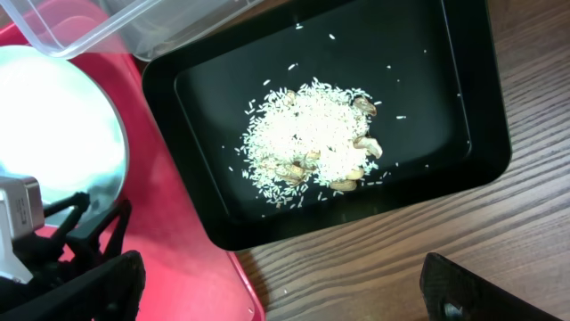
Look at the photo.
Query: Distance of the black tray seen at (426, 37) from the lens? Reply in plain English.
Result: 24.4 centimeters.
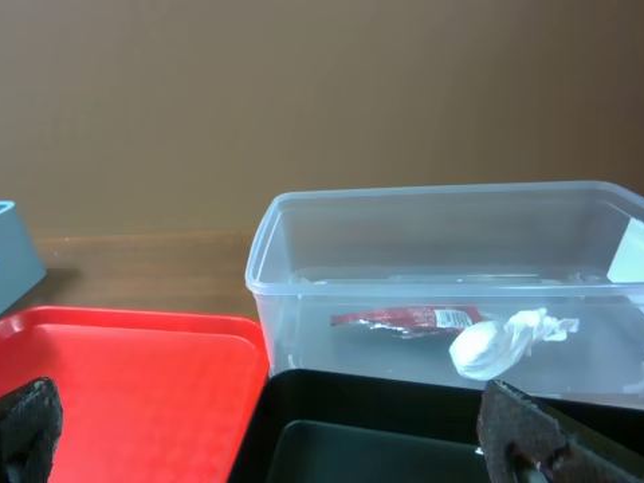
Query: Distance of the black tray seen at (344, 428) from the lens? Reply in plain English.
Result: 30.5 centimeters.
